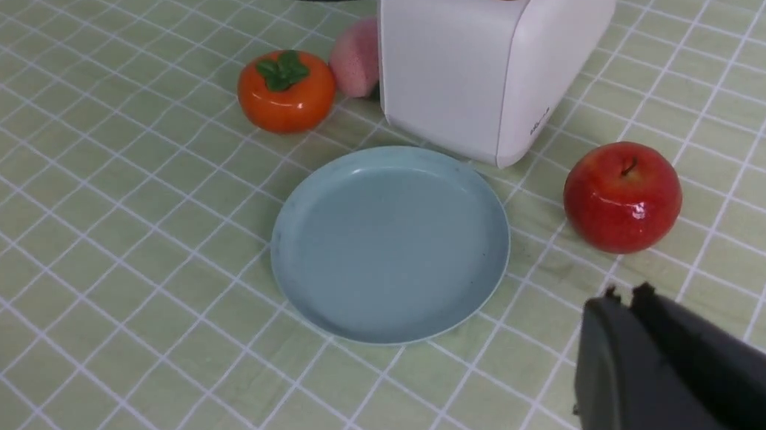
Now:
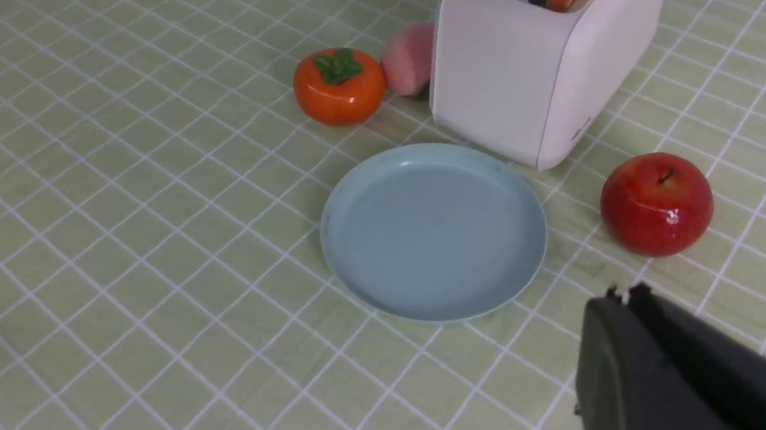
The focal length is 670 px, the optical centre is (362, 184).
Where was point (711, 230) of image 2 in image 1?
[683, 219]
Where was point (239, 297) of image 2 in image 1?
[187, 331]
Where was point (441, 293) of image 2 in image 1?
[401, 310]
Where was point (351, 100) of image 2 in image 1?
[299, 106]
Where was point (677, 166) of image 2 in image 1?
[640, 155]
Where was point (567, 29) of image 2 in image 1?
[515, 17]
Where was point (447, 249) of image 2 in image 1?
[407, 260]
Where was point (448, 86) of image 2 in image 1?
[396, 87]
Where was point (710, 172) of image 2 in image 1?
[677, 158]
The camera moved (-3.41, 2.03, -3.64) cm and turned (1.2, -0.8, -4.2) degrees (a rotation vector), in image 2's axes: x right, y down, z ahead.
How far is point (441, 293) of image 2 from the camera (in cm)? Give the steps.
In image 1: (401, 310)
Lens distortion: small
With the camera's turn undone = (401, 310) rotated by (-1.2, 0.8, 4.2) degrees = (401, 328)
Disparity in x = 401 - 441 = -40 px
Pixels from centre = 401 - 362 = 39 px
Depth = (focal length * move right - pixels from centre * move ahead) / disparity = (670 * (-3.41) - 39 * (-3.64)) / (-40) = (-2284.7 - (-141.96)) / (-40) = -2142.74 / (-40) = 53.6 cm
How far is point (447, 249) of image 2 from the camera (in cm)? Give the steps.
In image 1: (407, 260)
Lens distortion: small
With the camera's turn undone = (407, 260) rotated by (-1.2, 0.8, 4.2) degrees = (410, 278)
Disparity in x = 410 - 447 = -37 px
Pixels from centre = 410 - 362 = 48 px
Depth = (focal length * move right - pixels from centre * move ahead) / disparity = (670 * (-3.41) - 48 * (-3.64)) / (-37) = (-2284.7 - (-174.72)) / (-37) = -2109.98 / (-37) = 57.0 cm
